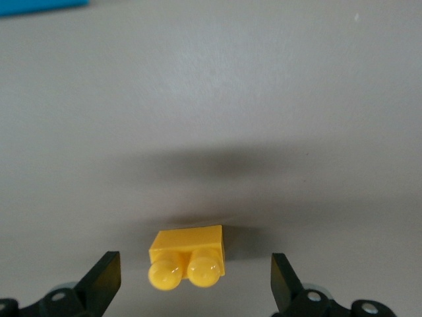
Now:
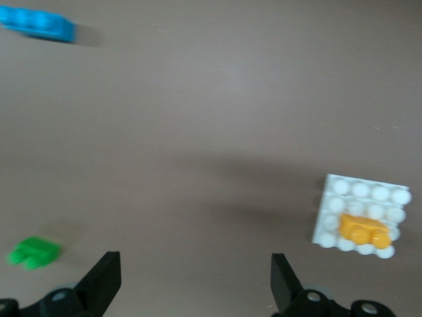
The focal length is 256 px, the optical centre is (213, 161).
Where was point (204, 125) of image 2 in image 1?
[388, 98]
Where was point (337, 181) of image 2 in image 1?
out of view
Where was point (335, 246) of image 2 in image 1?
out of view
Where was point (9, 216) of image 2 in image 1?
out of view
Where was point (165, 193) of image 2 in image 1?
[330, 246]
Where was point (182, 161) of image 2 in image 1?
[353, 178]
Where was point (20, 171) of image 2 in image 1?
[40, 286]
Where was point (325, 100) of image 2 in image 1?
out of view
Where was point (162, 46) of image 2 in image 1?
out of view
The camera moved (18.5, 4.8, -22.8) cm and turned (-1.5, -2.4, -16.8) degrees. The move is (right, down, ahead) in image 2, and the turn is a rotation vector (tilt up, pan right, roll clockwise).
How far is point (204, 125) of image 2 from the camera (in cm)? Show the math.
Match in image 1: (388, 98)
Lens distortion: small
Corrected for the turn = (388, 98) rotated by (1.5, 2.4, 16.8) degrees = (417, 146)
Parallax in x = 417 - 204 = 213 px
Pixels from centre = 417 - 213 = 204 px
Depth = (focal length × move right - pixels from centre × move ahead) / parallax = (256 × 18.5 - 204 × (-22.8)) / 213 = (4736 - (-4651.2)) / 213 = 9387.2 / 213 = 44.1 cm
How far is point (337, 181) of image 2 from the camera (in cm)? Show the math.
Match in image 1: out of view, so can't triangulate
Depth ≈ 42.6 cm
